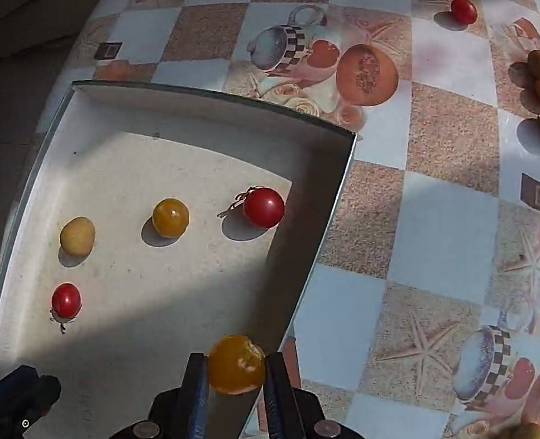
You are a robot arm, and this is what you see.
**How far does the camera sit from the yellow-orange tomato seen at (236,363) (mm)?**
Around 104 millimeters.

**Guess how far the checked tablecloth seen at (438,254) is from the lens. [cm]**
Around 18.1 centimeters.

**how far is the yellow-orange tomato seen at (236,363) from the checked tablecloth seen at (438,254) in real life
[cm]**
Around 13.6 centimeters.

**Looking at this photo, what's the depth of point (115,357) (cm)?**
Around 20.0 centimeters.

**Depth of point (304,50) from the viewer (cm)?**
Around 22.5 centimeters.

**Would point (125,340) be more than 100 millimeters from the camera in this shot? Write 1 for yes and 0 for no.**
1

